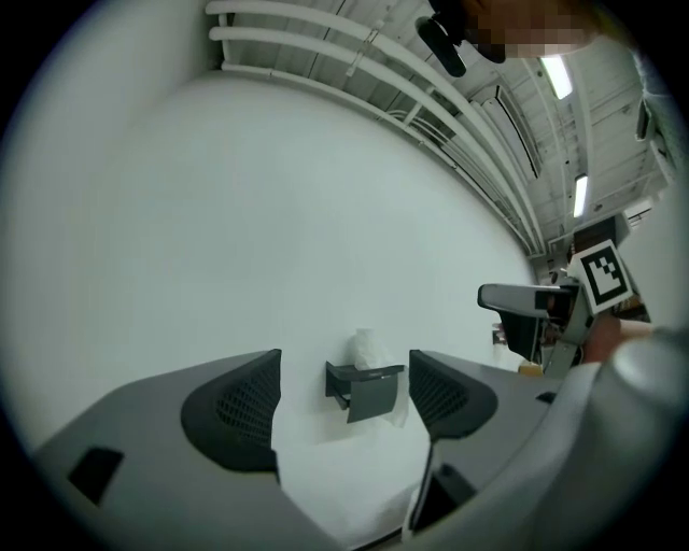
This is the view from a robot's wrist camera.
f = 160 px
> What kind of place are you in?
You are indoors, in a room with exposed pipes and beams and strip lights overhead.
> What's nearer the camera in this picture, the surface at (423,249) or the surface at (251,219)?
surface at (251,219)
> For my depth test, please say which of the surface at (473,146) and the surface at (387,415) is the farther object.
surface at (473,146)
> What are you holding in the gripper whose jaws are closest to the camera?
Nothing; the jaws are open and there is a gap between them.
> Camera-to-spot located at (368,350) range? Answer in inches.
14
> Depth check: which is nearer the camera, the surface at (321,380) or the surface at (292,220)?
surface at (321,380)
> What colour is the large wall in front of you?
The wall is white.
